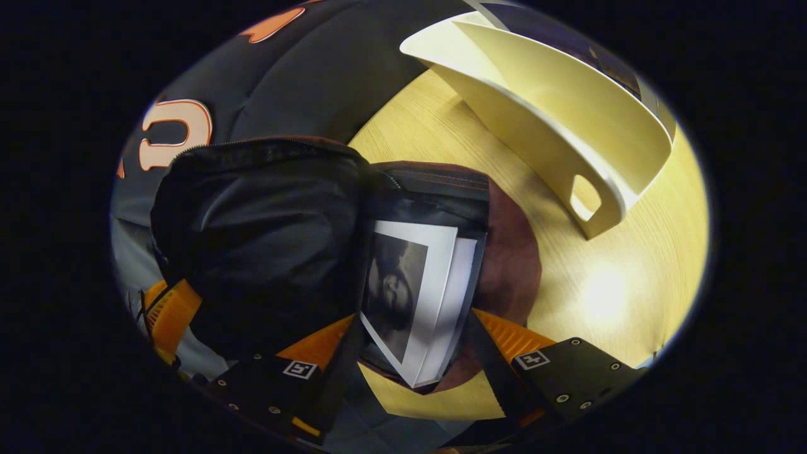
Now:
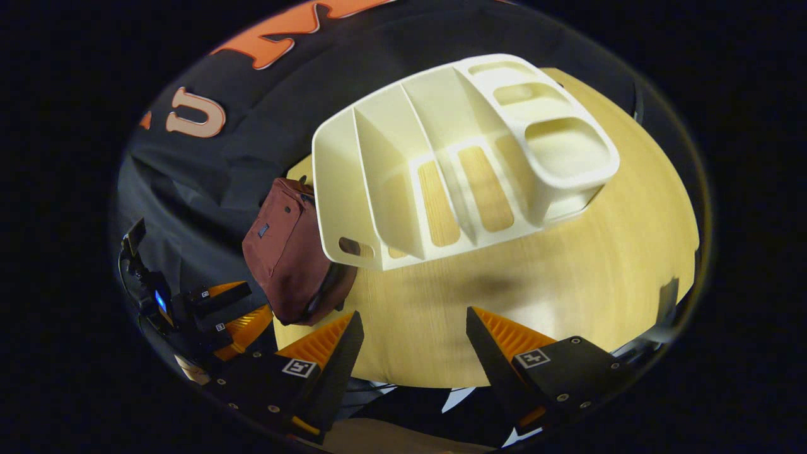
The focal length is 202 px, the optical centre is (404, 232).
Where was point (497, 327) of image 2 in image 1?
on the gripper
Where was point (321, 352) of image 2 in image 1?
on the gripper
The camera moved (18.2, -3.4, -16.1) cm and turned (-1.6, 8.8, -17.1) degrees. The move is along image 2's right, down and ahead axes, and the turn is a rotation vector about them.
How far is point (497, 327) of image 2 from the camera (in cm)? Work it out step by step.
In image 1: it moves with the camera, so can't triangulate
Depth by eye ≈ 10.2 cm
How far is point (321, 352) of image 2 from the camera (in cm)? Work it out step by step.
In image 1: it moves with the camera, so can't triangulate
Depth by eye ≈ 8.3 cm
